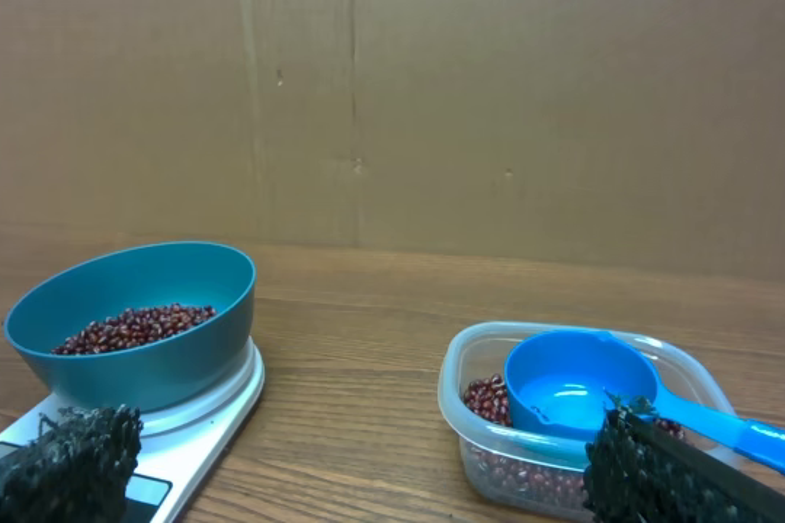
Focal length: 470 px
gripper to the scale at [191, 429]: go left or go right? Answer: Left
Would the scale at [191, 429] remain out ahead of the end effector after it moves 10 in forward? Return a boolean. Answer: False
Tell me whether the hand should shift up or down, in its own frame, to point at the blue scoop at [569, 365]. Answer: Down
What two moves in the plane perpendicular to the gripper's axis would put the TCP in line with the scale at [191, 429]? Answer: Left by 4.8 in, down by 6.6 in
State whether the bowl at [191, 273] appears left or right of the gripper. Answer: Left
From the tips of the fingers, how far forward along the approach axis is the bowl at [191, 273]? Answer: Approximately 11.9 in
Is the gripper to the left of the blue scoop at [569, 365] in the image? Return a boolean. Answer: True
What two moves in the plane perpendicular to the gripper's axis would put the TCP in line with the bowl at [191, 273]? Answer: Left by 6.3 in, down by 4.5 in
